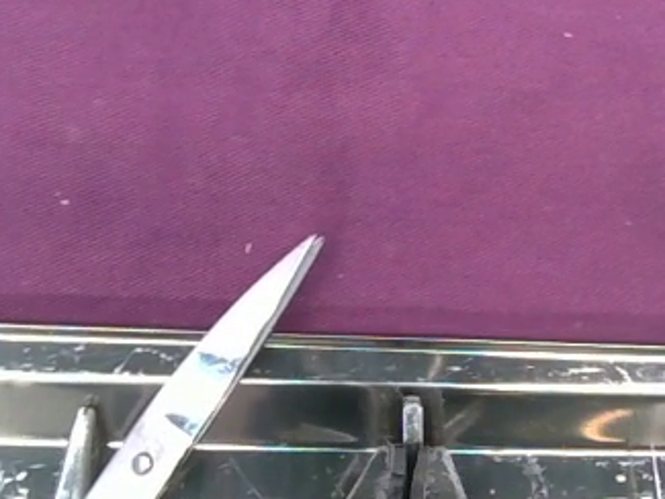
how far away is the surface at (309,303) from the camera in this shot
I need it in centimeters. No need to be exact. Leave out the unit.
15

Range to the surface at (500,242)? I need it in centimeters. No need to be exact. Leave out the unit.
15

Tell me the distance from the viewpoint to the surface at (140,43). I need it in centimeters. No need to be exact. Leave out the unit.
15

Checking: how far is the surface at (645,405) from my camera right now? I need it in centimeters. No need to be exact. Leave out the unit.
14

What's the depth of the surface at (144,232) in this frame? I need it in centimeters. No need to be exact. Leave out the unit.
15

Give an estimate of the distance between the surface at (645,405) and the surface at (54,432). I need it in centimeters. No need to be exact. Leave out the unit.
11

